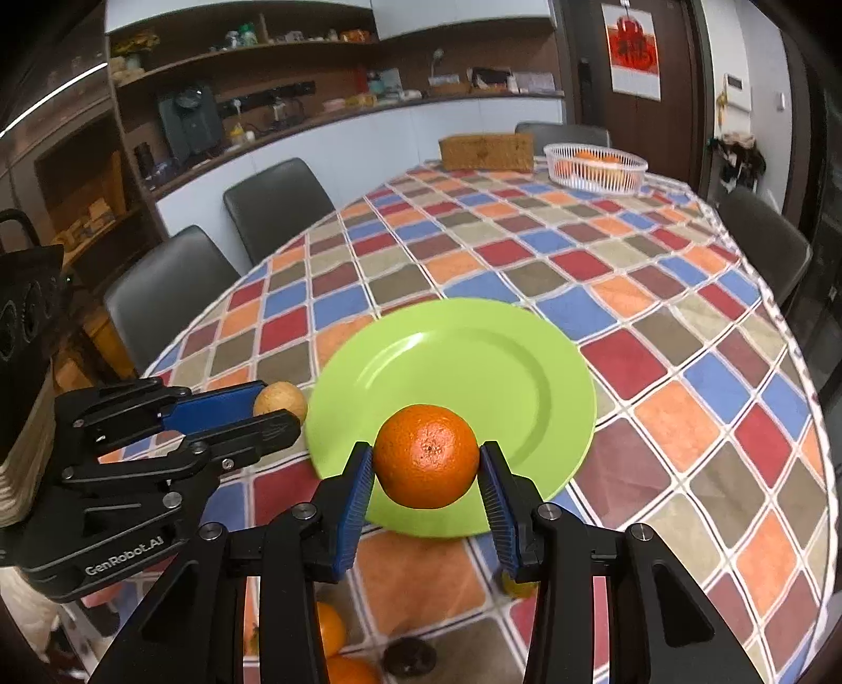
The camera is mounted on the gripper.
The big orange located at 425,447 is roughly 3.7 cm across.
When the white basket and the big orange located at 425,447 are compared by distance to the camera, the closer is the big orange.
The green plate lies at roughly 27.1 cm from the camera.
As the crow flies, the big orange located at 425,447 to the green plate located at 483,359 is 17.5 cm.
